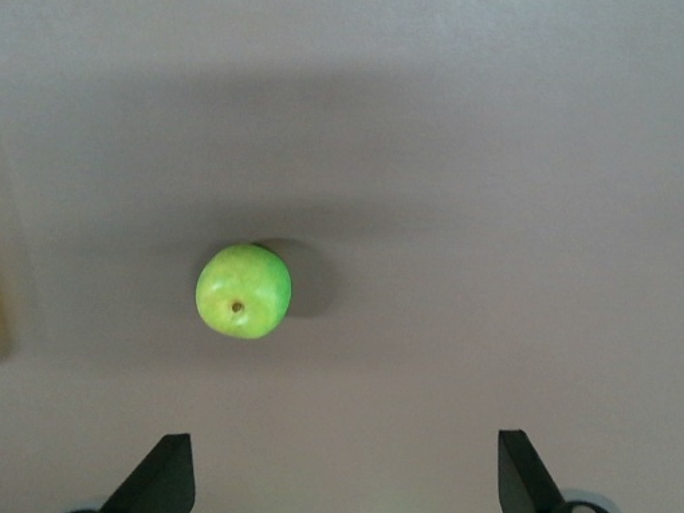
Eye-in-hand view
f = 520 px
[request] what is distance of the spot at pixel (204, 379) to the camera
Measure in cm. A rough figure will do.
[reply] about 56 centimeters
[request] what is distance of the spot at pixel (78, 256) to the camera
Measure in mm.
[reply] about 515 millimeters
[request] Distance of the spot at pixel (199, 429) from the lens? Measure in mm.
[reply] about 586 millimeters
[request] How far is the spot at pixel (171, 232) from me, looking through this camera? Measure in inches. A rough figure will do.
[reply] about 19 inches
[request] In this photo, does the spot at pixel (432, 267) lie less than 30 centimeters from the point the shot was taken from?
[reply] no
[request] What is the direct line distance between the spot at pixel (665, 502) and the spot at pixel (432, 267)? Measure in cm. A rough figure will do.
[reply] about 41 centimeters
